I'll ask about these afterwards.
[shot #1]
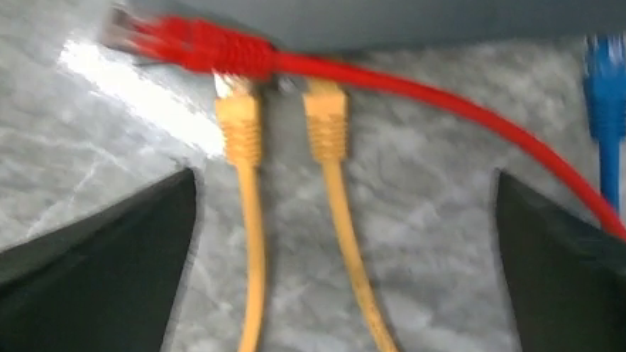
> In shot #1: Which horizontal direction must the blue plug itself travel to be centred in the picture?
left
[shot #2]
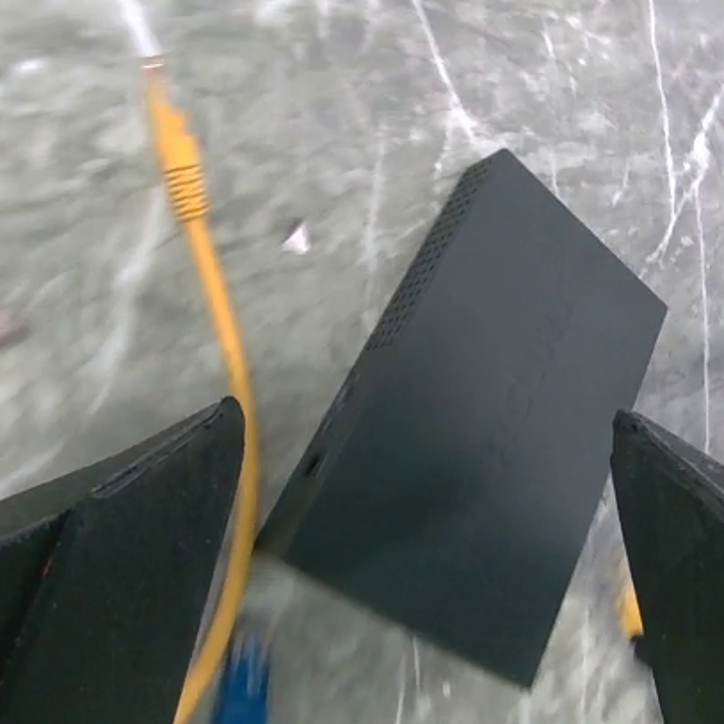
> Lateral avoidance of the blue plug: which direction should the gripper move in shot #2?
right
